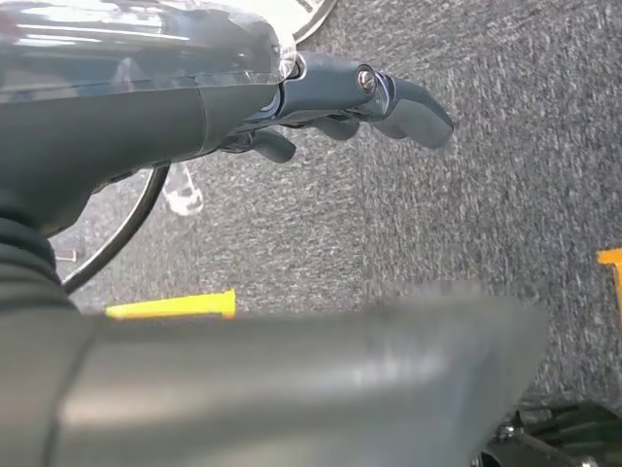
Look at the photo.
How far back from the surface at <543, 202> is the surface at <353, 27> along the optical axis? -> 11.7 cm
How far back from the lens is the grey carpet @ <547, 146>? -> 24.9 cm
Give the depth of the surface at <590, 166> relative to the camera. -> 23.2 cm
